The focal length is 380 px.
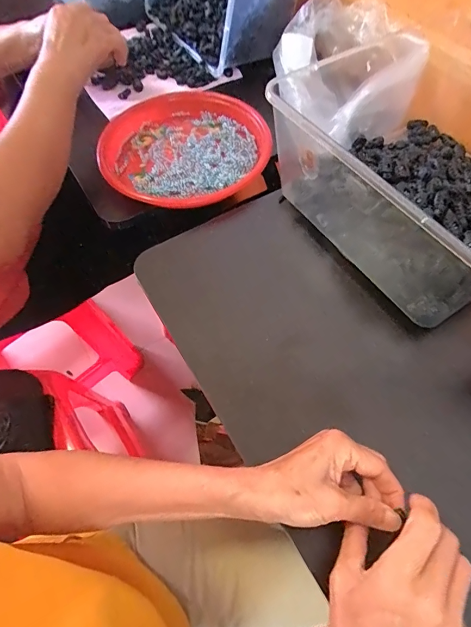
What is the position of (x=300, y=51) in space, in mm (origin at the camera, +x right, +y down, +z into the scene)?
(100, -402, 584)

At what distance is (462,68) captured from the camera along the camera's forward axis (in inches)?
19.78

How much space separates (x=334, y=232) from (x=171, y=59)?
51.3cm

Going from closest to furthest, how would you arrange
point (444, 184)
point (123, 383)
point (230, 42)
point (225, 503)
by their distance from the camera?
point (225, 503) < point (444, 184) < point (230, 42) < point (123, 383)

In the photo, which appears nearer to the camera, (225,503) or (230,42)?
(225,503)

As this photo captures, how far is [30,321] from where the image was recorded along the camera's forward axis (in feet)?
2.374

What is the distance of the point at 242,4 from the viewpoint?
0.591 m

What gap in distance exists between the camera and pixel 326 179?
48.6 cm

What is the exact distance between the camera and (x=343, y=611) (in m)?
0.247

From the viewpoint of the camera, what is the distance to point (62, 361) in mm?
1318

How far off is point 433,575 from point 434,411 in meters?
0.247

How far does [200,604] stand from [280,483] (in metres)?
0.246

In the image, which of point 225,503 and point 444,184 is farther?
point 444,184

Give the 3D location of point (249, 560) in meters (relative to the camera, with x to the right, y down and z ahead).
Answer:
(0.016, 0.277, 0.427)

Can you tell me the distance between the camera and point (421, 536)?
24.0cm

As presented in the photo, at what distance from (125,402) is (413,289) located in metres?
0.977

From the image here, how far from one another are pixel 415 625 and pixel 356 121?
53.1 cm

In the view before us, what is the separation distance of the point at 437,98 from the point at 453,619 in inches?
23.52

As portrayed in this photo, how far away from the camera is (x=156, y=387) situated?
48.23 inches

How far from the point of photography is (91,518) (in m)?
0.298

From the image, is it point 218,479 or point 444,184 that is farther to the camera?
point 444,184

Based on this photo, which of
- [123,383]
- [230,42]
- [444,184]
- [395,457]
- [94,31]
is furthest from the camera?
[123,383]

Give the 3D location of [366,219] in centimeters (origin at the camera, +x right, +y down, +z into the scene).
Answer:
(14.7, -10.5, 42.6)
